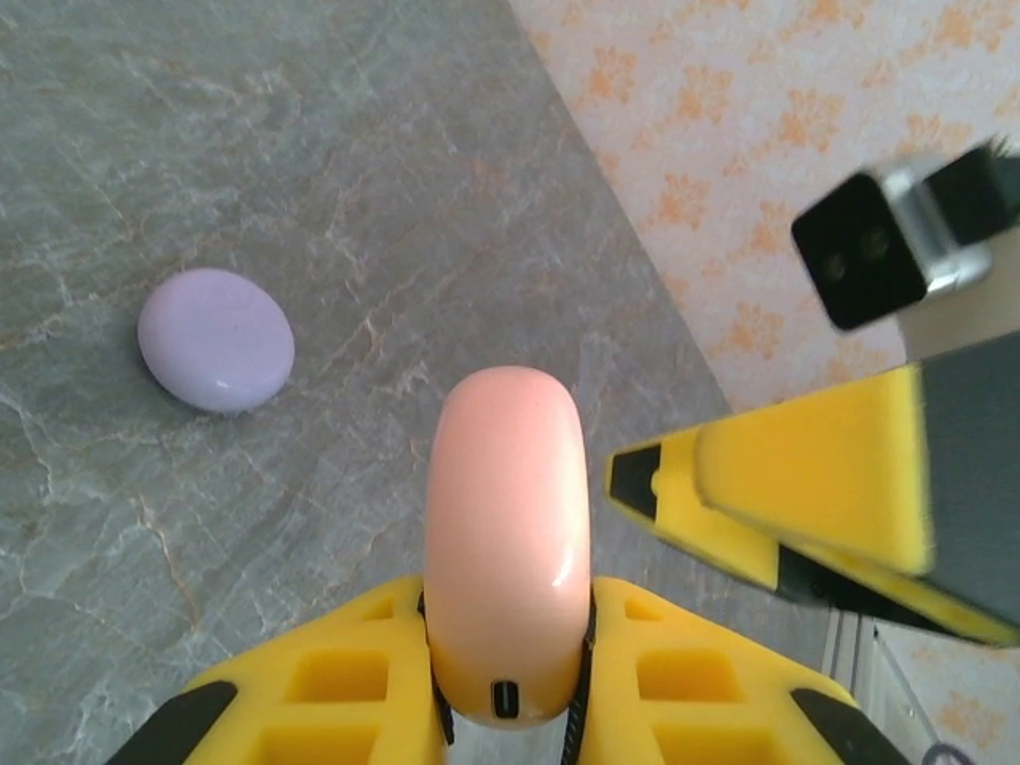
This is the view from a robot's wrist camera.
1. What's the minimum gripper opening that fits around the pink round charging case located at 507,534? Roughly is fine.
2 cm wide.
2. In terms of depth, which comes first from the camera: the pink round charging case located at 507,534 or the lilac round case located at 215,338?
The pink round charging case, it seems.
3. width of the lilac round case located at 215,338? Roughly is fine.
The lilac round case located at 215,338: about 5 cm.
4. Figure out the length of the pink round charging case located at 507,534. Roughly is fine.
Probably 4 cm.
